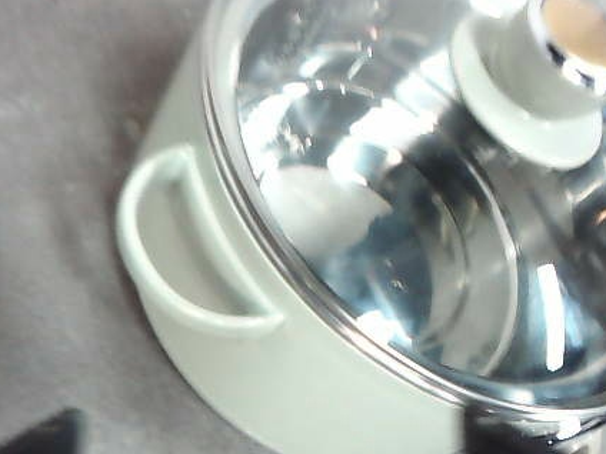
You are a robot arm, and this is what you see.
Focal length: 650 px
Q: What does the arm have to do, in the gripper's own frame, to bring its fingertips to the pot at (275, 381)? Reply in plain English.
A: Using the gripper's own axes, the move from the fingertips to the pot at (275, 381) is 0.1 inches to the right, 1.8 inches down and 4.0 inches forward.
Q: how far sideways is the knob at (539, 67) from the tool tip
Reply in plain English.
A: Compared with the fingertips, the knob at (539, 67) sits off to the side by 3.4 inches to the right.
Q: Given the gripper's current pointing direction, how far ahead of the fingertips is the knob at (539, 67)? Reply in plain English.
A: The gripper's remaining advance to be level with the knob at (539, 67) is 4.3 inches.
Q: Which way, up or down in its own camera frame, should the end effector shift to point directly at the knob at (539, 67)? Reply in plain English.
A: To aim directly at the knob at (539, 67), the end effector must shift, in its own camera frame, up.
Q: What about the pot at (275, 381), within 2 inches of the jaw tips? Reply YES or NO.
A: NO
